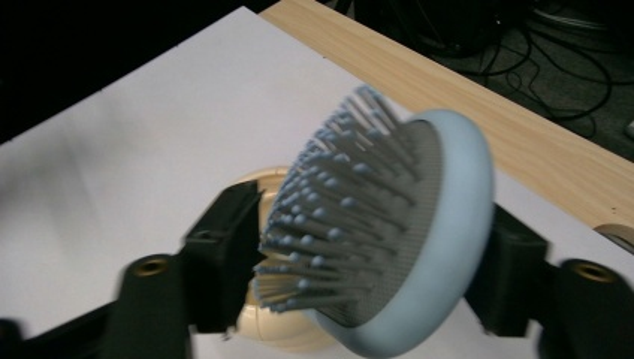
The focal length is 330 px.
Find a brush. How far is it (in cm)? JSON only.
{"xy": [376, 234], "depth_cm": 7.3}
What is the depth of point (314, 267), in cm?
7.6
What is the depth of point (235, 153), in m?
0.349
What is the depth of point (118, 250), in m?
0.309
